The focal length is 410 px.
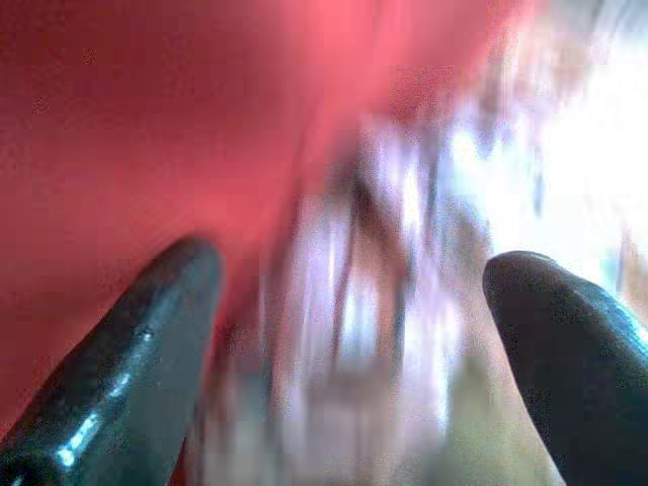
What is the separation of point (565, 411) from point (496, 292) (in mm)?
32

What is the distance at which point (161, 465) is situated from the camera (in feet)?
0.230

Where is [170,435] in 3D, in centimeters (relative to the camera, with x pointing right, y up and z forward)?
(-2.7, -3.4, 7.2)

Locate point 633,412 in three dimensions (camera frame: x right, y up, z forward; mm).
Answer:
(44, -24, 58)

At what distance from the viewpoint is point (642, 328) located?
6.4cm

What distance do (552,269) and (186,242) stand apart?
7.6 cm

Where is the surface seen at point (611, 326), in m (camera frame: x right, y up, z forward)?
(0.045, -0.013, 0.064)

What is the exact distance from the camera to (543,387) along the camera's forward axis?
0.078m

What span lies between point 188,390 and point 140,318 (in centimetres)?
2.3

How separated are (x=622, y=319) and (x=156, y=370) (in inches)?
2.98

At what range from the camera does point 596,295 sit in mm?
70

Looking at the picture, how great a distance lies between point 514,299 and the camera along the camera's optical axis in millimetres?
90

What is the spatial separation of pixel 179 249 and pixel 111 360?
2.9 cm

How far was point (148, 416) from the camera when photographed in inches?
2.50

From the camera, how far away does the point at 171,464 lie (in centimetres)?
7.5

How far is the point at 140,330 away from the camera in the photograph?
65 millimetres

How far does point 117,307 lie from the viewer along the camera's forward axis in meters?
0.066
